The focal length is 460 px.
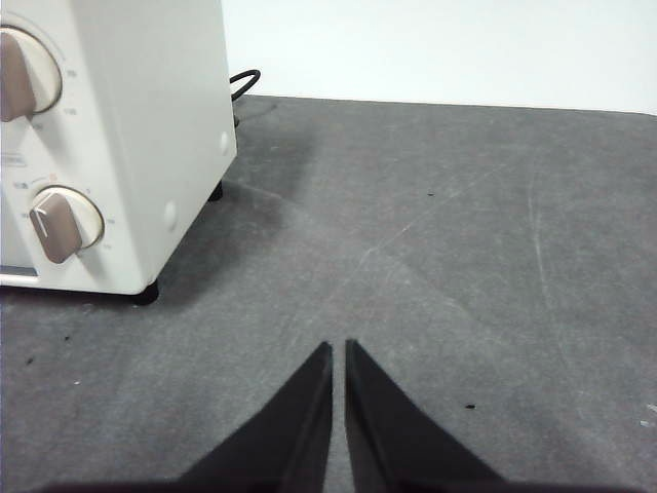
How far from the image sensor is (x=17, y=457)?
0.699 feet

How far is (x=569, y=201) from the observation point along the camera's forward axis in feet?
1.434

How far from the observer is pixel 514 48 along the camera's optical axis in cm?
61.1

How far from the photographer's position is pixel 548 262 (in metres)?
0.354

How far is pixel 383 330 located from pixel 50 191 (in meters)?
0.197

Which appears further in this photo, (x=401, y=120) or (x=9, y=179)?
(x=401, y=120)

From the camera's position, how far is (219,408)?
0.786ft

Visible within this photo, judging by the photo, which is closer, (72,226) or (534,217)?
(72,226)

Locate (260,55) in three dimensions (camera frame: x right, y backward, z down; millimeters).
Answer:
(-106, -643, -262)

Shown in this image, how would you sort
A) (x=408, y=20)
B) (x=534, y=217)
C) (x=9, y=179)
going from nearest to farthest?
(x=9, y=179) < (x=534, y=217) < (x=408, y=20)

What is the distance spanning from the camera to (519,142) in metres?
0.556

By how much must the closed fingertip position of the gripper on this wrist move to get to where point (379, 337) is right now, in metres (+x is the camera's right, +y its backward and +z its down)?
(0.025, -0.161, 0.027)

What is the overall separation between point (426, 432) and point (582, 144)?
0.574 m

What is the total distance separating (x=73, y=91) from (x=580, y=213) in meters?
0.400

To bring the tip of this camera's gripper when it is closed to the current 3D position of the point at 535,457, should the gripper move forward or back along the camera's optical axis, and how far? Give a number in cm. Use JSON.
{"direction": "forward", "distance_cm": 9.9}

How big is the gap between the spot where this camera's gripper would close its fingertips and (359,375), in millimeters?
25

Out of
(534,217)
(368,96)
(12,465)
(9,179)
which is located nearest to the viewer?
(12,465)

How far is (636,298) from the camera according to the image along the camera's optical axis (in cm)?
32.2

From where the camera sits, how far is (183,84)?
293mm

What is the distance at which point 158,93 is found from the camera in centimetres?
26.2

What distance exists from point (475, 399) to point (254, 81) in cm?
49.3

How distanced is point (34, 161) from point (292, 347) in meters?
0.164

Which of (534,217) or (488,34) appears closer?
(534,217)

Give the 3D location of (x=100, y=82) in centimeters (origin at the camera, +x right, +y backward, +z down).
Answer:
(-10.5, -20.6, -7.2)

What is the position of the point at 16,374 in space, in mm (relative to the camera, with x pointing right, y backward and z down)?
(-174, -252, 70)

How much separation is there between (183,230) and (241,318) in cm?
7.3

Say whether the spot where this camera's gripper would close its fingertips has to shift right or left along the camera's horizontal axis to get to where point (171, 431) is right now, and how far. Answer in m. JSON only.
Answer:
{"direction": "left", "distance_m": 0.081}
